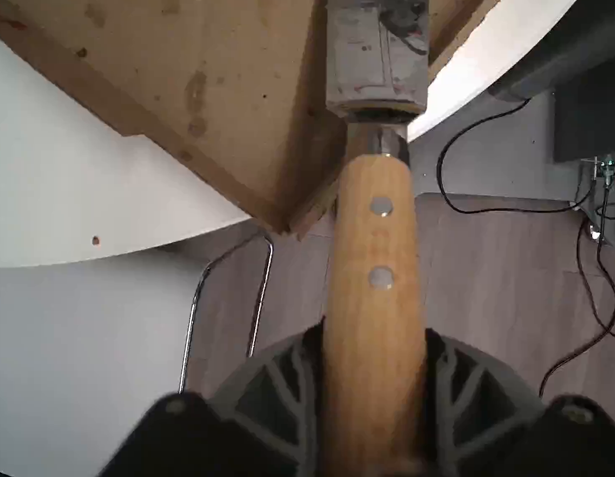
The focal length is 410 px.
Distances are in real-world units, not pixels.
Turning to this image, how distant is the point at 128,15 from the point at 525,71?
741mm

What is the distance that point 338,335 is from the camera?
0.110m

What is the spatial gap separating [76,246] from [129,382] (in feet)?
1.168

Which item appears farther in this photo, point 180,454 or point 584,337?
point 584,337

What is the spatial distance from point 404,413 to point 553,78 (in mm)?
821

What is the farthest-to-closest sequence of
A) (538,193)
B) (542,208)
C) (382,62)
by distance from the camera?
(542,208) > (538,193) > (382,62)

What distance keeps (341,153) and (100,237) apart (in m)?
0.135

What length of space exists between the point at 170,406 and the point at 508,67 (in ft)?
0.768

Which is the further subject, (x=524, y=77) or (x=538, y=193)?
(x=538, y=193)

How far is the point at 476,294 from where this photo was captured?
96.9cm

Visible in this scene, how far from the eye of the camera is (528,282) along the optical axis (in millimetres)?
965

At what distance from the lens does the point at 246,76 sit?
21.1 cm

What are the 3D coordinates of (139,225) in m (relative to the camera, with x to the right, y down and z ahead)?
(-0.089, -0.007, 0.221)

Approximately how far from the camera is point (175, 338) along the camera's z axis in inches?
20.12

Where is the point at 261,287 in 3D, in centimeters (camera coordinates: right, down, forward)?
(-11.2, 11.6, 97.8)

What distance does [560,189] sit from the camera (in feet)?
2.826

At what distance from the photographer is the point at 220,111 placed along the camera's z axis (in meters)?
0.212

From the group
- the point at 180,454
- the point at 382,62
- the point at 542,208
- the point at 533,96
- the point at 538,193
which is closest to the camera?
the point at 180,454

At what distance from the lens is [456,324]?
3.208 ft

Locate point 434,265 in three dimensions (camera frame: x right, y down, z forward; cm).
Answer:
(30.6, 6.8, 96.3)

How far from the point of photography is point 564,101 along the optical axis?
79.6cm

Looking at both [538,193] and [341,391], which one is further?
[538,193]

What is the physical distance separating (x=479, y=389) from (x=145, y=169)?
0.193m
